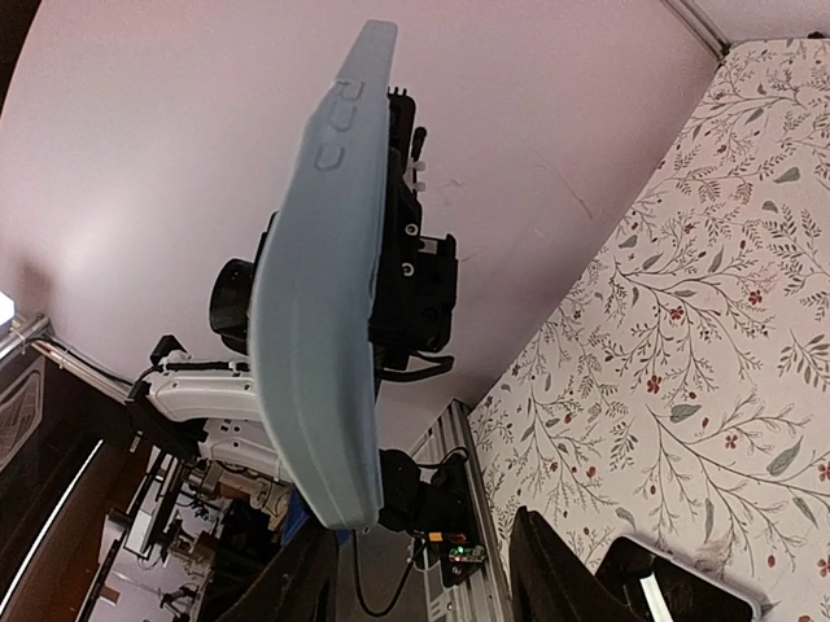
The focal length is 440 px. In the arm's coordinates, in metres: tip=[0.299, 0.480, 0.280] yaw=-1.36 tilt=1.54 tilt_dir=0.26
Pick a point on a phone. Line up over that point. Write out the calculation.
Phone: at (664, 590)
Where the gripper would land: (788, 599)
Gap right in the picture: about -0.075 m
Gap up in the picture: about 0.057 m
Picture right, in the arm's axes = (cos(yaw), sin(yaw)) = (cos(-1.36), sin(-1.36)) = (0.209, -0.978)
Picture up, in the arm's axes = (-sin(yaw), cos(yaw)) = (0.978, 0.209)
Move = gap right * picture right + gap up * picture up = -0.075 * (0.209, -0.978) + 0.057 * (0.978, 0.209) = (0.040, 0.085) m
Goal = tip + move = (0.299, 0.480) + (0.040, 0.085) = (0.339, 0.565) m
Distance to move = sqrt(0.040^2 + 0.085^2) = 0.094 m
Lined up before moving (within 0.02 m)? 0.094 >= 0.02, so no
